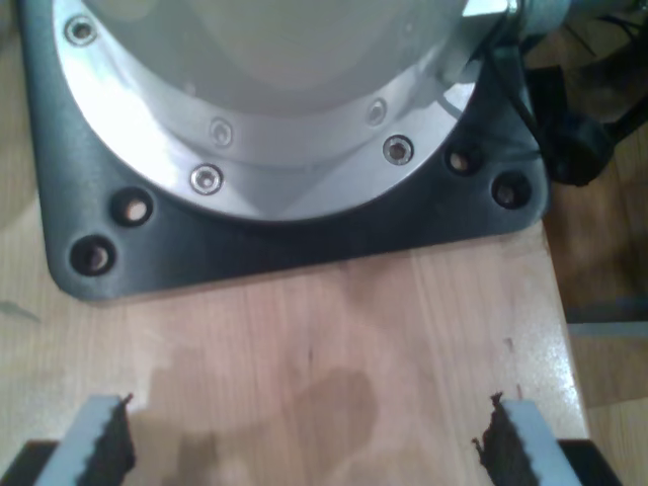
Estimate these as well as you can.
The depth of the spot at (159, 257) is 178mm.
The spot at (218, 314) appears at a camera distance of 182mm.
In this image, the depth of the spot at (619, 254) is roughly 963mm.
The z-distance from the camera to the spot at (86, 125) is 180mm.
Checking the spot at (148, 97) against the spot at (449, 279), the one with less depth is the spot at (148, 97).
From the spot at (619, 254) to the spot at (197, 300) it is 923mm.
